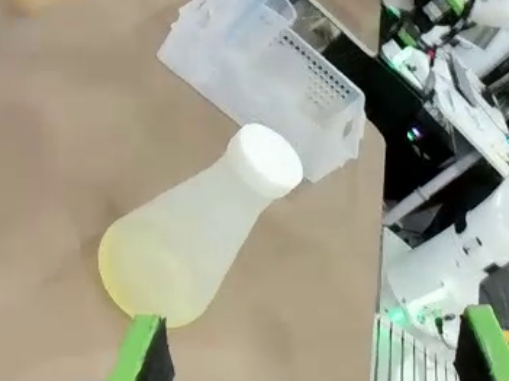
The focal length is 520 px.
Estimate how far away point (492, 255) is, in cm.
83.0
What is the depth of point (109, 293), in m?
0.375
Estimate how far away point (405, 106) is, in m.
1.902
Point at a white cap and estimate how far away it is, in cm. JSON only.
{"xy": [264, 160], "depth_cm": 32.7}
